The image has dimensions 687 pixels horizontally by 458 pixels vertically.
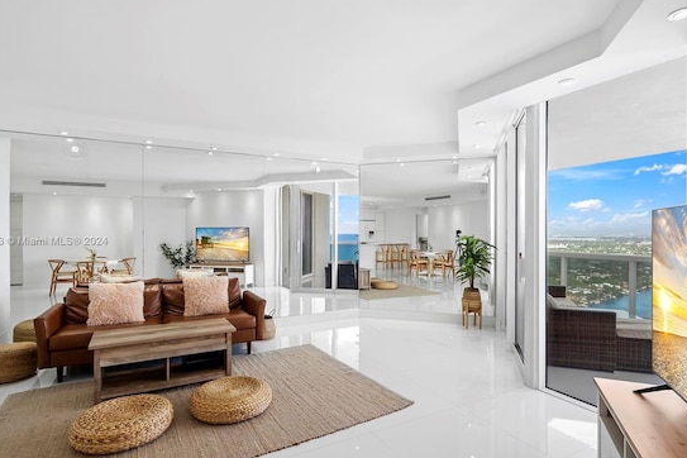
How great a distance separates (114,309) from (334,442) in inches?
112

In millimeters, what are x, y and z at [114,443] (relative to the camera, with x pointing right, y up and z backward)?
(-1446, -1359, -2330)

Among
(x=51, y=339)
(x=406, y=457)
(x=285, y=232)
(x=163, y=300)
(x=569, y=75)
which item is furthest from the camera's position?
(x=285, y=232)

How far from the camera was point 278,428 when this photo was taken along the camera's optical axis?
2686mm

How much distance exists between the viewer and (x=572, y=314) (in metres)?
3.43

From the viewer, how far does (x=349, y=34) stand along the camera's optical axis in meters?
2.71

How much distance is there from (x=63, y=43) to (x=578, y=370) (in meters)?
5.20

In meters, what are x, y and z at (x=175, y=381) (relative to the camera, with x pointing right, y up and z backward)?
(-1.53, -1.40, -3.37)

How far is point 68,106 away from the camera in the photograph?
4324mm

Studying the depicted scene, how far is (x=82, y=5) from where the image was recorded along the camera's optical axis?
2.42 metres

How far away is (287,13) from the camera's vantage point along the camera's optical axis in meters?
2.46

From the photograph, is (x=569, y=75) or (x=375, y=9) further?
(x=569, y=75)

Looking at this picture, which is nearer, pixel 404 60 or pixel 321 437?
pixel 321 437

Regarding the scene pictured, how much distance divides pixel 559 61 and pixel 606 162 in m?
0.89

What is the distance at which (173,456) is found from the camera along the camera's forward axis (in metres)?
2.35

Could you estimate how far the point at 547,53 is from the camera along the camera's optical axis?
287 cm

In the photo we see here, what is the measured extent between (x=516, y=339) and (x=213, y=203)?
4615 mm

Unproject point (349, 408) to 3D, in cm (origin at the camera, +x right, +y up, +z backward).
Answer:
(5, -147, -298)

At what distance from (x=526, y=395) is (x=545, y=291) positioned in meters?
0.95

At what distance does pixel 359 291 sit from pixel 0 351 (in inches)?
188

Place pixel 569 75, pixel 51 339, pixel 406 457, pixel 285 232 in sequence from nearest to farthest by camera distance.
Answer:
pixel 406 457, pixel 569 75, pixel 51 339, pixel 285 232

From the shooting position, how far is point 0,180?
14.1 feet

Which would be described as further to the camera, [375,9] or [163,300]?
[163,300]
